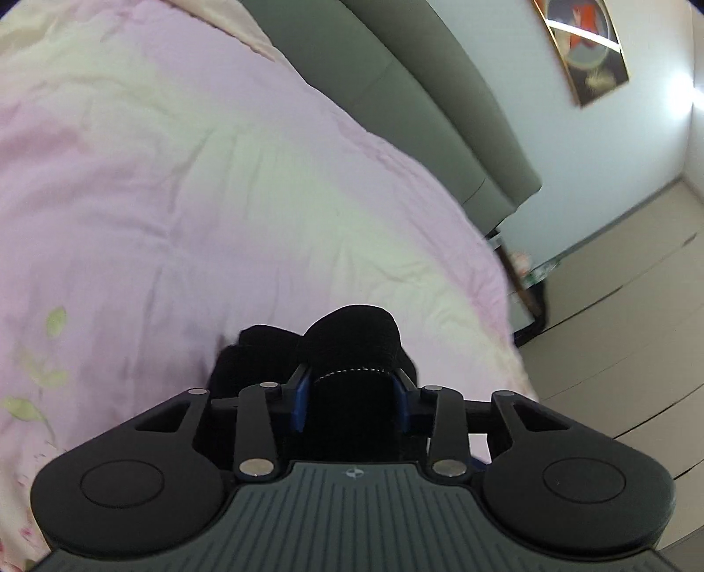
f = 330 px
What's the range from the camera to point 357,237 in centimeters?
Answer: 51.1 cm
What's the range from the camera to point 610,243 in centimeters?
Answer: 165.1 cm
What's the range from the camera to point 375,13 in centimeters?
Answer: 72.8 cm
What's the range from the camera to point 511,113 in centimeters?
Answer: 113.7 cm
What's the range from the camera to point 420,415 in centimeters?
Answer: 9.5 cm
